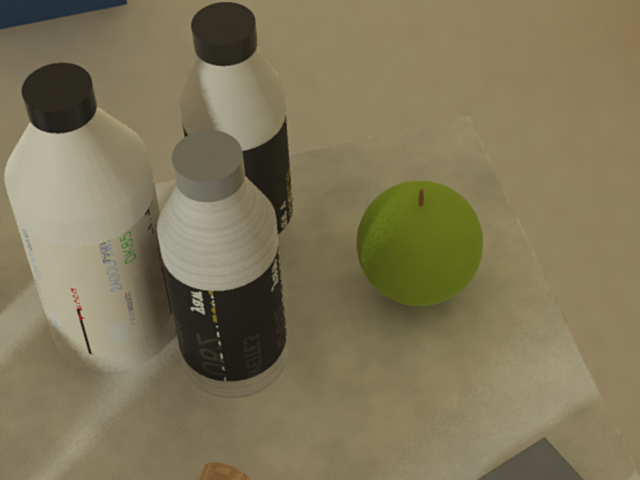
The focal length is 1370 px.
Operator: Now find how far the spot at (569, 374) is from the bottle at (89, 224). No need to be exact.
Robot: distance from the bottle at (89, 224) to the spot at (569, 374) is roughly 248 millimeters
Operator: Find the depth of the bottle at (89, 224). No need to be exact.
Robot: Measured from the camera, the bottle at (89, 224) is 602 millimeters away.
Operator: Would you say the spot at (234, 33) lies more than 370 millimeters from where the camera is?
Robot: Yes
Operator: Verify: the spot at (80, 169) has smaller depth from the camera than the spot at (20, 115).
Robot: Yes
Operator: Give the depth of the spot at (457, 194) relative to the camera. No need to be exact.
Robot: In this image, the depth of the spot at (457, 194) is roughly 688 millimeters.
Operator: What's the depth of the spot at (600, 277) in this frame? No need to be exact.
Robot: The depth of the spot at (600, 277) is 1719 millimeters.
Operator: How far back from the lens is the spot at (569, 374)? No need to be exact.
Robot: The distance between the lens and the spot at (569, 374) is 678 millimeters.
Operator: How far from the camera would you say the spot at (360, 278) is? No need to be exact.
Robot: The estimated depth of the spot at (360, 278) from the camera is 720 millimeters.
